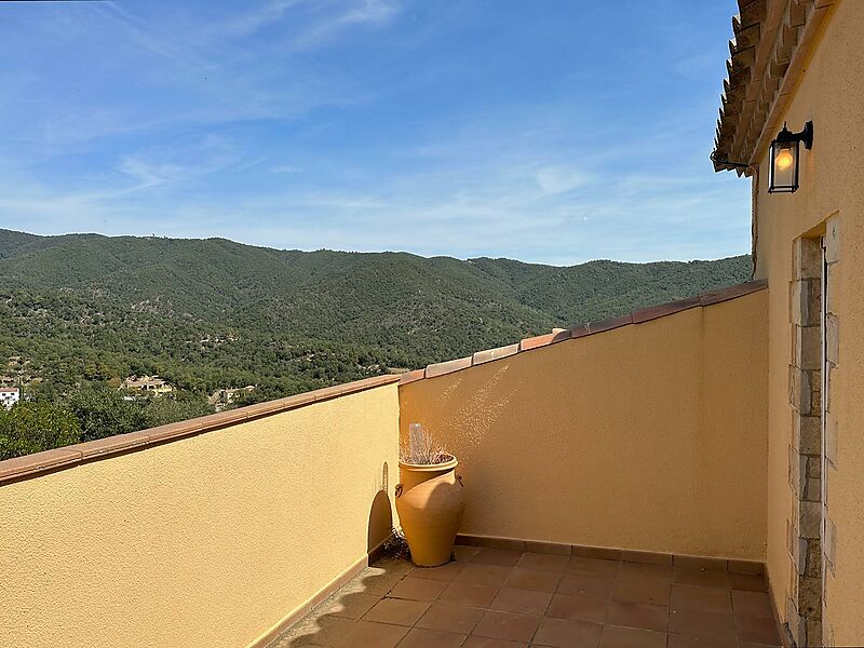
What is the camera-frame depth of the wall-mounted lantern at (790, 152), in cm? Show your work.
Opposite edges: (785, 125), (783, 192)
Real size parallel to the image plane ≈ 27.6 cm
Apparent size = √((785 - 783)² + (192 - 125)²) = 67 px
Focal length ≈ 650 px
Distance = focal length · real size / apparent size = 650 · 27.6 / 67 = 267.8 cm
